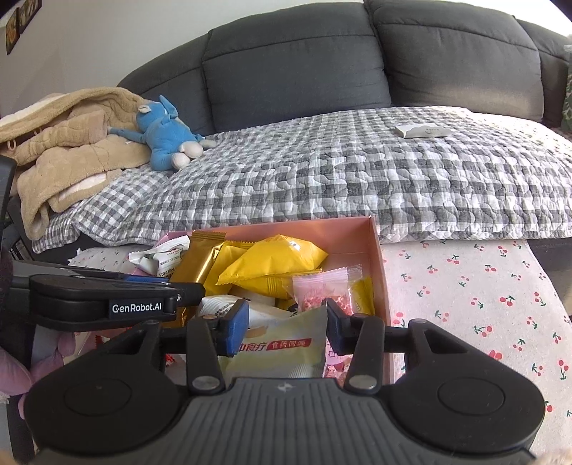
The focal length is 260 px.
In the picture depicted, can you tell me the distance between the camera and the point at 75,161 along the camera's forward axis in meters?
0.569

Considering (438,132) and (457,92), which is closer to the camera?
(438,132)

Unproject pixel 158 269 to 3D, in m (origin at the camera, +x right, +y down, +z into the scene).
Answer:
(-0.125, 0.027, 0.246)

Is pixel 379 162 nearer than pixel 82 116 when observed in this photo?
Yes

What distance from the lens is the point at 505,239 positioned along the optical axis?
0.234m

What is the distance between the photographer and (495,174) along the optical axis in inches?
9.46

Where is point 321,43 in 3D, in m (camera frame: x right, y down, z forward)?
(0.113, -0.592, 0.620)

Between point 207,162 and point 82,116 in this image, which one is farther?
point 82,116

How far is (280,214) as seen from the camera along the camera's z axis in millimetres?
319

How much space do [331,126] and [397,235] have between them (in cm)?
35.3

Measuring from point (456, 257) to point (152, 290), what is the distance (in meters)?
0.273

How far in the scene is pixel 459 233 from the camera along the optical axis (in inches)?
9.45

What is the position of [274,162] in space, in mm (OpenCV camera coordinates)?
(-14, -121, 388)

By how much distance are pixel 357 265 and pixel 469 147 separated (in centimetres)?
23.9

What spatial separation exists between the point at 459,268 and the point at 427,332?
19.4cm

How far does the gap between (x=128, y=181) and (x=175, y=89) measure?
0.454 m

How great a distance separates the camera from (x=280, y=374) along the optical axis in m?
0.134

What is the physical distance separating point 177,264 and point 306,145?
0.940 ft

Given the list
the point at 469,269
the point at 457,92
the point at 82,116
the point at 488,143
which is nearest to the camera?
the point at 469,269

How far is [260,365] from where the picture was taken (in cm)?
14.7

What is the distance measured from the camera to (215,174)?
1.343 feet

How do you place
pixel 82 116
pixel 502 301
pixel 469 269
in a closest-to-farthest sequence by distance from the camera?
pixel 502 301
pixel 469 269
pixel 82 116

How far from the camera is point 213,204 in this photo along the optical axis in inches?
14.22
